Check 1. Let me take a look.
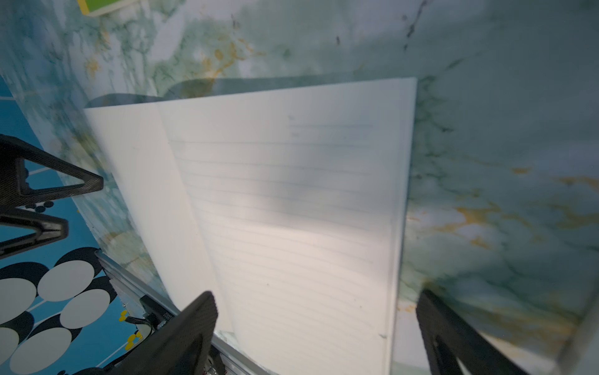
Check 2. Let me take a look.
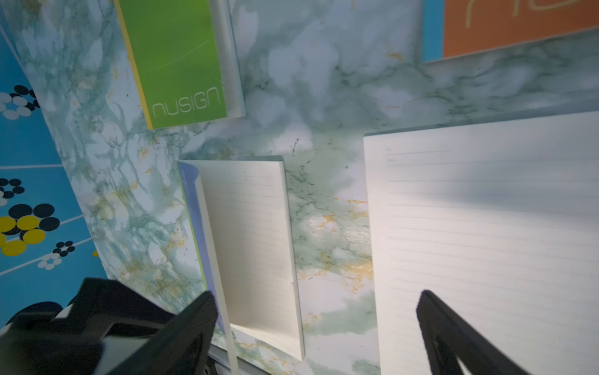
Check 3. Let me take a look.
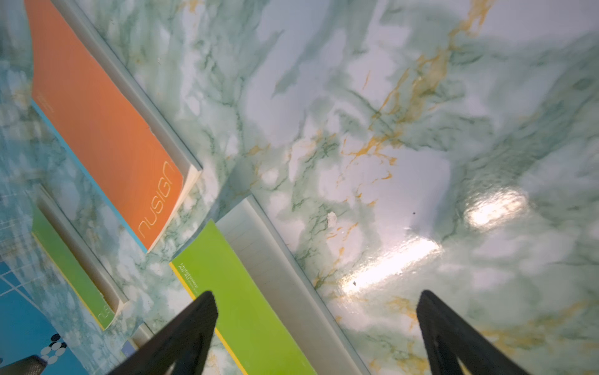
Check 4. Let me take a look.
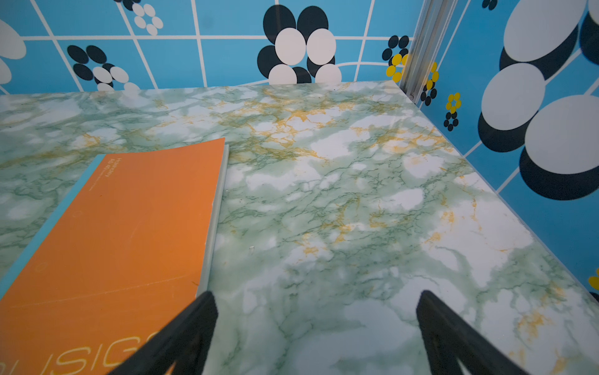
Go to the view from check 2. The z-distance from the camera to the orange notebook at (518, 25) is 9.9 cm.
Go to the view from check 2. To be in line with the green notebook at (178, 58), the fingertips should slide 12.2 cm to the left.
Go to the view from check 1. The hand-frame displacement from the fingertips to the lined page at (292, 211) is 0.9 cm to the left, 2.6 cm up and 3.1 cm forward.
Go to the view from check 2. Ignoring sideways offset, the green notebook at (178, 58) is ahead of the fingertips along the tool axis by 15.7 cm.
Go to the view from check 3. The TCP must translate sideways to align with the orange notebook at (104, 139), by 19.3 cm to the left.
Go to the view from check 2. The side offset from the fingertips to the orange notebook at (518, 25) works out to 9.9 cm to the right.
